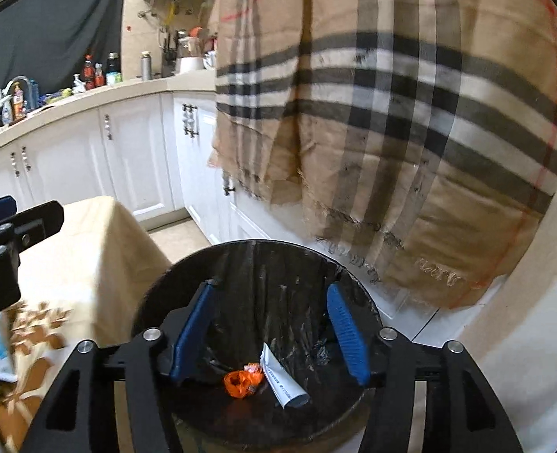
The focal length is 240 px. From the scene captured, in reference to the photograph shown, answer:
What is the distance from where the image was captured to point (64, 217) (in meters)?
0.237

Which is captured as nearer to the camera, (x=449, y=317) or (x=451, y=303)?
(x=451, y=303)

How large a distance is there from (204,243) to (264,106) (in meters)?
0.895

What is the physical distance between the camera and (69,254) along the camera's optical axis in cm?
18.6

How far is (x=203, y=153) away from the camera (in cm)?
76.5

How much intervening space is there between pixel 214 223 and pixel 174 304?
0.614m

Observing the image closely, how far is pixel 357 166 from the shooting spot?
232 millimetres

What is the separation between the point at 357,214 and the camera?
0.257m

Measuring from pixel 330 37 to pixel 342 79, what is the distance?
0.184ft

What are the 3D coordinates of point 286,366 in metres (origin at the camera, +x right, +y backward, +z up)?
(0.012, -0.291, -0.192)

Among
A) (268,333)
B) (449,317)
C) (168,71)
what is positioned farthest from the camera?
(168,71)

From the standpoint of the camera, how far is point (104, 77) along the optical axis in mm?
1015

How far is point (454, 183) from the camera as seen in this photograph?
0.165 m

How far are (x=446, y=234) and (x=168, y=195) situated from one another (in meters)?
1.238

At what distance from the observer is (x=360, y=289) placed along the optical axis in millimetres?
277

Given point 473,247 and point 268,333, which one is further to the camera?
point 268,333

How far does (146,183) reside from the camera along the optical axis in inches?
41.46

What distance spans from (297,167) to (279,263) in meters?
0.138

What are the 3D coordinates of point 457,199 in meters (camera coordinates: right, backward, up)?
(0.157, -0.167, 0.023)

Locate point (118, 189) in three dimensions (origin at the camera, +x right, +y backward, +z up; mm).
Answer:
(-770, -966, 181)

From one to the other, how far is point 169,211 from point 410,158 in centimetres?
124.4

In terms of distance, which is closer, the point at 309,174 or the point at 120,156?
the point at 309,174

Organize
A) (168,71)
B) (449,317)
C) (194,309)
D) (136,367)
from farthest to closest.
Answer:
(168,71) → (449,317) → (194,309) → (136,367)
